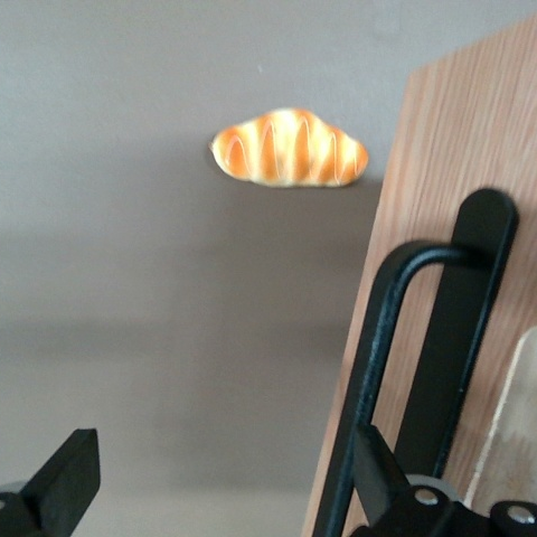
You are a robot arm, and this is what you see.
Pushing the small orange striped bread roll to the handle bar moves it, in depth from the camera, closer
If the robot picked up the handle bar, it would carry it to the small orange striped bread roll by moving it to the left in the frame.
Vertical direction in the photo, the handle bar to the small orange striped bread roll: up.
